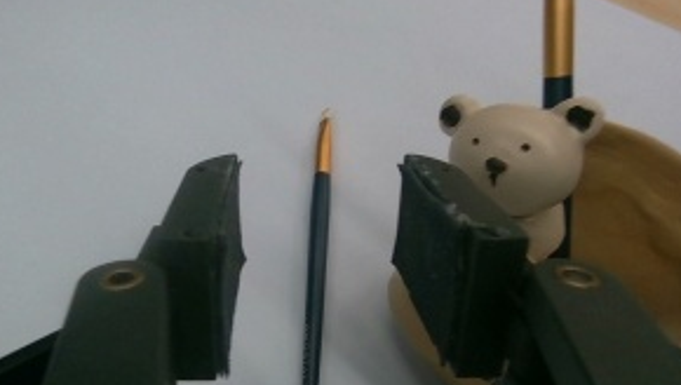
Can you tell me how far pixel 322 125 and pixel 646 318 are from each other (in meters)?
0.191

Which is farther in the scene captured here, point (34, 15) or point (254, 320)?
point (34, 15)

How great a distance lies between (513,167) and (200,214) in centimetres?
6.6

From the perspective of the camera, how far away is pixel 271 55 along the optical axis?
0.939 feet

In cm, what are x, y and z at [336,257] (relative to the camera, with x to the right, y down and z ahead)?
(-0.2, 2.6, 20.8)

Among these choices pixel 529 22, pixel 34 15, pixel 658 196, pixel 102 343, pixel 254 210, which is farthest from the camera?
pixel 529 22

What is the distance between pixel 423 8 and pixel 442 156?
12.6cm

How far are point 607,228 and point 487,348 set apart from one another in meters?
0.106

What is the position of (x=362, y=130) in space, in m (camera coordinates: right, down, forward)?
(0.010, -0.030, 0.255)

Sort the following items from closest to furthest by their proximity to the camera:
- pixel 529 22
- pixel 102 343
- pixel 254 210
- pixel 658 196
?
pixel 102 343 → pixel 658 196 → pixel 254 210 → pixel 529 22

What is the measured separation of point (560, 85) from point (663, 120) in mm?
174

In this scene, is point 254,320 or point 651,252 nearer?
point 651,252

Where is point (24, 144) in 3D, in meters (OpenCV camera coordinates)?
(-0.149, -0.023, 0.228)

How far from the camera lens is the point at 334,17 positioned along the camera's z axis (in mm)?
314

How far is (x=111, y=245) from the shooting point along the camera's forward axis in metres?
0.200

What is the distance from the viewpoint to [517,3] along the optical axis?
1.119 ft

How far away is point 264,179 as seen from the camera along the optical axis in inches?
9.03

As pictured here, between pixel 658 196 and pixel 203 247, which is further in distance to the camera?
pixel 658 196

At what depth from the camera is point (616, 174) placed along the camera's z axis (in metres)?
0.161

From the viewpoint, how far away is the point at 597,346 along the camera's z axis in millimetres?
63

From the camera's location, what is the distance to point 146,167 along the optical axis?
0.745 feet

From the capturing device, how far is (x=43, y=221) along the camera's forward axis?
0.204m

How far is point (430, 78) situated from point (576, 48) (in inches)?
3.80
